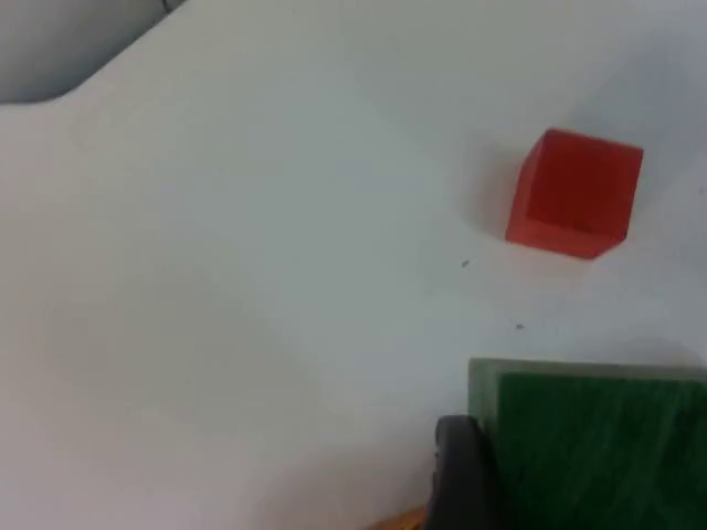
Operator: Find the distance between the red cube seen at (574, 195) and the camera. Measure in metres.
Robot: 0.326 metres
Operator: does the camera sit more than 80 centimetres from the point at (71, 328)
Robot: No
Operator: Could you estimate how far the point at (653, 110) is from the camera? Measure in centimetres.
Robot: 38.5 centimetres
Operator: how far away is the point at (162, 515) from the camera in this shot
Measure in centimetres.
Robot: 35.0 centimetres
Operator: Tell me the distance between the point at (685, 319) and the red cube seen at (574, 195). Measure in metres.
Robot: 0.100 metres
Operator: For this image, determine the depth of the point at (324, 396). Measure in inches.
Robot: 14.1 inches
